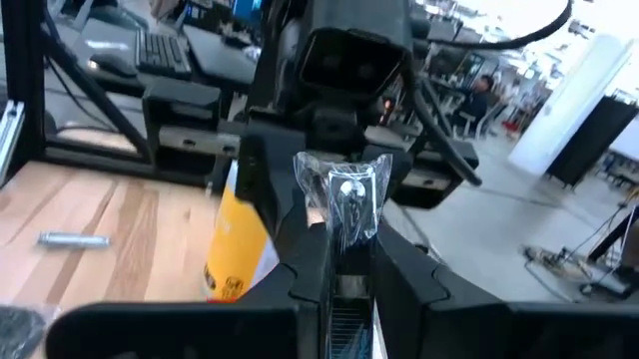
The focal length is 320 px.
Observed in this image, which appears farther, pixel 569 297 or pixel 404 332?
pixel 569 297

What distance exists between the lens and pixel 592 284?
305.0 cm

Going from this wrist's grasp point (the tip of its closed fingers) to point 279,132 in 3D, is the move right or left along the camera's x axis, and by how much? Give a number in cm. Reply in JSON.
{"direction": "left", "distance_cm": 3.0}

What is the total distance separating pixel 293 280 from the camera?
67mm

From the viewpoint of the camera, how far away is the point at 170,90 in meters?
0.157

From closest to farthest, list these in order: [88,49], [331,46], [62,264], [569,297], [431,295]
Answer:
[431,295]
[331,46]
[62,264]
[88,49]
[569,297]

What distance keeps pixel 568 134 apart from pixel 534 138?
472mm

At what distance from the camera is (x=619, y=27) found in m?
4.633

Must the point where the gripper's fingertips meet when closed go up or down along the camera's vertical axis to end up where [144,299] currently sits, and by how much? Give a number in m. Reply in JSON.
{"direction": "down", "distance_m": 0.140}

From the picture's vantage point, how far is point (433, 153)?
0.201 m

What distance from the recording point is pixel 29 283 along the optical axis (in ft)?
1.293

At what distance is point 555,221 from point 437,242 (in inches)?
112.03

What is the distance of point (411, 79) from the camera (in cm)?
16.7

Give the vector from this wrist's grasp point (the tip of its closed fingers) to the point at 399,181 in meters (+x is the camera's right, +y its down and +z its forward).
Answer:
(0.034, -0.018, 0.071)

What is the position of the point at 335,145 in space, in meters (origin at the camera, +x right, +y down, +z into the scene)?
(0.009, -0.020, 0.183)

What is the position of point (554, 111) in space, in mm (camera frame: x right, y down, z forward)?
(3859, -1150, 5264)

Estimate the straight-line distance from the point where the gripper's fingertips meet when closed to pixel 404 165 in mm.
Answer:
78

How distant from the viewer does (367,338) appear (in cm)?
9.6

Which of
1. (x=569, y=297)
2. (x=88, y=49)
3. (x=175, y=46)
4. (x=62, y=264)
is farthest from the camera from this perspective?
(x=569, y=297)

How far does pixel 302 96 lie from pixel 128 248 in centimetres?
44.6

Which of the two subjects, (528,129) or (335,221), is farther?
(528,129)

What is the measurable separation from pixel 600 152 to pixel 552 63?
1.640 m

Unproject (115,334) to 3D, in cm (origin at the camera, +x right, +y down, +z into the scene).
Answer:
(-2.3, 1.7, 3.6)

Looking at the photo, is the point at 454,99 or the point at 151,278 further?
the point at 454,99

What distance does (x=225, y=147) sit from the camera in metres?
0.179

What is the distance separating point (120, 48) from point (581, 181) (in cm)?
678.8

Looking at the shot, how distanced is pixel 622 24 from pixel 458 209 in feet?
12.826
